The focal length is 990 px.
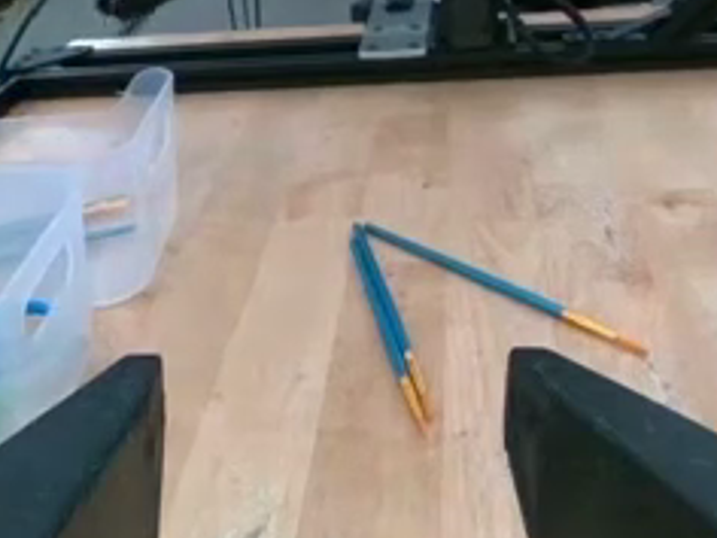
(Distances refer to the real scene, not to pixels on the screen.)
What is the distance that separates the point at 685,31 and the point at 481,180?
0.809 ft

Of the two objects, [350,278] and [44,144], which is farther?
[44,144]

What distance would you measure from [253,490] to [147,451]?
27.0 cm

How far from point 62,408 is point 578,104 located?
62.4cm

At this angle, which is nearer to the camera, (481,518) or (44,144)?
(481,518)

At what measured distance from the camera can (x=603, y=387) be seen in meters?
0.097

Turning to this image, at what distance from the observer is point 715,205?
535 millimetres

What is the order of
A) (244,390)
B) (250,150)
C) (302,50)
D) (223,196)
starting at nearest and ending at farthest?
(244,390) < (223,196) < (250,150) < (302,50)

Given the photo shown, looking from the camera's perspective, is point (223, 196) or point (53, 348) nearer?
point (53, 348)

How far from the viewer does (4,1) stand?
4.577 m

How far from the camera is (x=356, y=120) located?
682 millimetres

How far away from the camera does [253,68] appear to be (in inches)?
29.98

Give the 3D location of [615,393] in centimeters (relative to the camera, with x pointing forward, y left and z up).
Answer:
(9.5, -2.3, -1.1)

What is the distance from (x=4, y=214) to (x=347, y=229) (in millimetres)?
185

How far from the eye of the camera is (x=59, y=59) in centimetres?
81.4

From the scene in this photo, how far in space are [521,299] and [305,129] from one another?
0.261m

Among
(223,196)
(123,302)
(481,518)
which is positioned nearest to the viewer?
(481,518)

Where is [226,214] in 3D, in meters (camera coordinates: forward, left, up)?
(0.561, 0.077, 0.032)

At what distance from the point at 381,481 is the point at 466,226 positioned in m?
0.204

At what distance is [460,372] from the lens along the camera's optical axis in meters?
0.416

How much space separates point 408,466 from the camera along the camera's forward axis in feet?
1.196

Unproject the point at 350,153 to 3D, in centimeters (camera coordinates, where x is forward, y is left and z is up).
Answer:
(63.2, 0.7, 7.4)

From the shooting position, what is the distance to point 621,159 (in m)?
0.594
